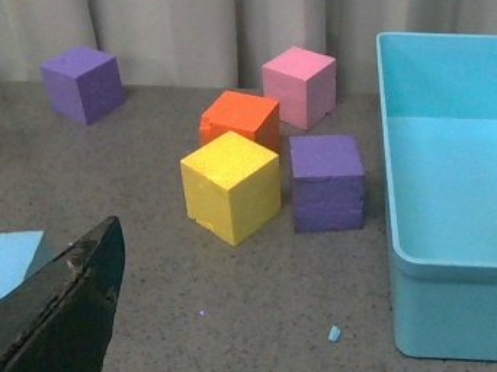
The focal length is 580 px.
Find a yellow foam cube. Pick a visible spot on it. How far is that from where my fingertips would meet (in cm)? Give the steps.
Where the fingertips would meet: at (348, 232), depth ≈ 10.0 cm
Yellow foam cube: at (233, 175), depth ≈ 45.8 cm
Ahead = object depth − fingertip depth = 45.8 − 10.0 = 35.8 cm
Right of the fingertips ≈ -6.3 cm
Down from the fingertips ≈ 3.5 cm
Distance = √(ahead² + right² + down²) = √(35.8² + (-6.3)² + 3.5²) = 36.5 cm
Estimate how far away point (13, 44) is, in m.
0.71
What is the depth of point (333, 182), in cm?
46.3
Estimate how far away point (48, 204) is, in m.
0.53
